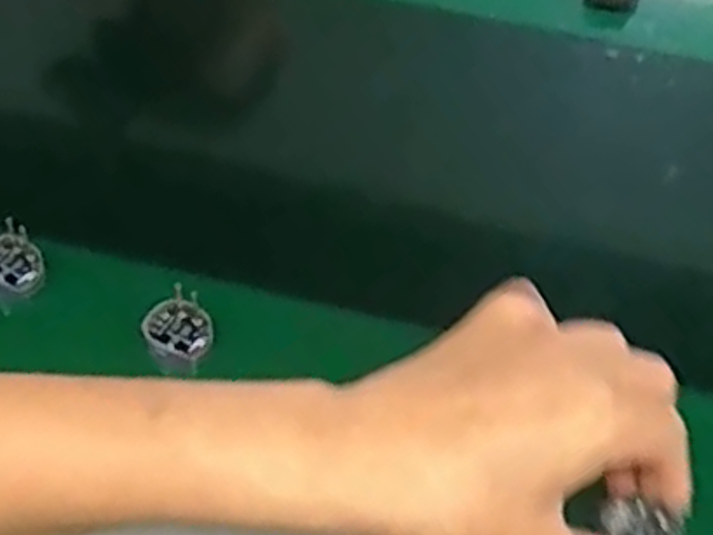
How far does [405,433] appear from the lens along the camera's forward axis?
0.328m

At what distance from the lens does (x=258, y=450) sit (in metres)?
0.318

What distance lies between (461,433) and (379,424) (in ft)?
0.084

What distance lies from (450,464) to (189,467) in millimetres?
79

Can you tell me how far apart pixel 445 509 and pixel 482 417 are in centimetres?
3.0

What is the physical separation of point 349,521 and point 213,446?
0.047 meters

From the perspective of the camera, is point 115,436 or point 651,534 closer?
point 115,436

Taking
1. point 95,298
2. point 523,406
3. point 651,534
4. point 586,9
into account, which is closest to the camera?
point 523,406

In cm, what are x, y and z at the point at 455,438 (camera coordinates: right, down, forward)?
(3.1, 5.3, 32.6)

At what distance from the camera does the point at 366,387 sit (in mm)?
347

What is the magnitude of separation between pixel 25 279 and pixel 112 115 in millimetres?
643

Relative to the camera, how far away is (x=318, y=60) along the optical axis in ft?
3.548

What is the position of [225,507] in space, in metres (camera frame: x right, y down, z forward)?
(-0.040, 0.074, 0.321)

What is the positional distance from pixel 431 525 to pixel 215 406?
76mm

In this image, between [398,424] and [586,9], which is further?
[586,9]

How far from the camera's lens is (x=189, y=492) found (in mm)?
320

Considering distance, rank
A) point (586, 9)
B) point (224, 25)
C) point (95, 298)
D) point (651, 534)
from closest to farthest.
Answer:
point (651, 534) < point (95, 298) < point (586, 9) < point (224, 25)

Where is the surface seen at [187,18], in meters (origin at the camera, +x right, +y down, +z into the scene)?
(-0.161, -0.236, 1.013)

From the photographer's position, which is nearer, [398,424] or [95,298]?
[398,424]

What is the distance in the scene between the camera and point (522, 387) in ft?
1.084

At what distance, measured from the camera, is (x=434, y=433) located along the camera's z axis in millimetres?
328

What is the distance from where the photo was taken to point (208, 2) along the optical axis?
1.008m

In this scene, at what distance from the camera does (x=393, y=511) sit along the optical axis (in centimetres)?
31.9
